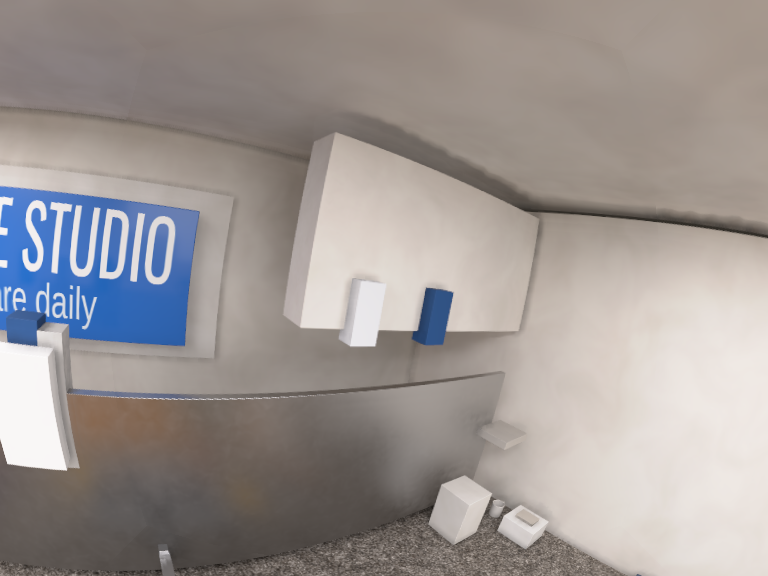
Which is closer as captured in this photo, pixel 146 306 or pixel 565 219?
pixel 146 306

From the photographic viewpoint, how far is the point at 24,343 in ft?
2.135

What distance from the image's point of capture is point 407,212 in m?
1.484

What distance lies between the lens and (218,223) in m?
1.883

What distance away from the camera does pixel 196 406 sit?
3.366 ft

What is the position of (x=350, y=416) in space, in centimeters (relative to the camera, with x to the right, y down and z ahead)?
(-14.1, 54.2, 141.2)

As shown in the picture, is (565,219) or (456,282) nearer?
(456,282)

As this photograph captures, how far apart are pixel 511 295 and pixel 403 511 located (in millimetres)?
1452

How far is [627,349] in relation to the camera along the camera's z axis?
5.231 feet

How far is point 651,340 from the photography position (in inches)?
58.47

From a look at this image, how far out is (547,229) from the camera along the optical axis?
208.3 cm

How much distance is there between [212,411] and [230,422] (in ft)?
0.270

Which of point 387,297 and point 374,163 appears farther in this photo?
point 387,297

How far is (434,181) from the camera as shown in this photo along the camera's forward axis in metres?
1.541

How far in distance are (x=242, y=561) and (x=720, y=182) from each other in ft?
8.534

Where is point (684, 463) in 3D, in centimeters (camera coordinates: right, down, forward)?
(157.3, 91.9, 119.6)

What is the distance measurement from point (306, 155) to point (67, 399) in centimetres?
183.1

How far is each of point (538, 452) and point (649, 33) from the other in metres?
2.236

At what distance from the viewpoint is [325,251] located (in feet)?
4.248

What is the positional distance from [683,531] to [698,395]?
31.01 inches

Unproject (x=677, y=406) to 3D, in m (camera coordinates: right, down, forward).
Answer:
(1.526, 0.616, 1.305)
